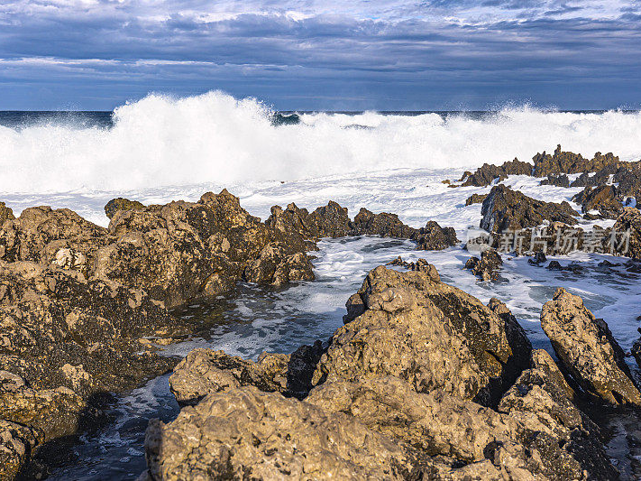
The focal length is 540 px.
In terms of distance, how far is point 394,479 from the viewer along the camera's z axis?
140 inches

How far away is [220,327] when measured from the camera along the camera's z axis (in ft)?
27.2

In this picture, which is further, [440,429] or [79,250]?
[79,250]

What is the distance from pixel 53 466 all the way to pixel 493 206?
40.0ft

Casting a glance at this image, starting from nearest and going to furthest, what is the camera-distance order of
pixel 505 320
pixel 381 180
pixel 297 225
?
pixel 505 320
pixel 297 225
pixel 381 180

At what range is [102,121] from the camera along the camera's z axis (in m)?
66.1

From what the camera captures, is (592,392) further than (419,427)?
Yes

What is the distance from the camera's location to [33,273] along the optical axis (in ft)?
23.6

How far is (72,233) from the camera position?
9220mm

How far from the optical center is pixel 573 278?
1062 centimetres

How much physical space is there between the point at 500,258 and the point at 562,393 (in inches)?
281

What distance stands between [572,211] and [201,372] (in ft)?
44.8

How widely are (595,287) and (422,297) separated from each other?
19.3 ft

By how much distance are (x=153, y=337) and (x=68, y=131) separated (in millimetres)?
28857

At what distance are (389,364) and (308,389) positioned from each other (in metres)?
0.94

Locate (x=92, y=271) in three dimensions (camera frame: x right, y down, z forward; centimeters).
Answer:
(-365, 49, 851)

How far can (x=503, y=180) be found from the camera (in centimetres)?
2193

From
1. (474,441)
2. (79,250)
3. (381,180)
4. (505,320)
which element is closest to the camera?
(474,441)

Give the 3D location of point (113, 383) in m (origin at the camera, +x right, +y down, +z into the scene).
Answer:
(-2.37, 1.63, 6.08)

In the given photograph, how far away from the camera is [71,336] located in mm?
6751

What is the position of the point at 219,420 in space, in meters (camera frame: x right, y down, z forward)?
(-0.59, 1.05, 3.13)

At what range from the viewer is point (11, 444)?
426 centimetres

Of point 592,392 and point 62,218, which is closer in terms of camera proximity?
point 592,392
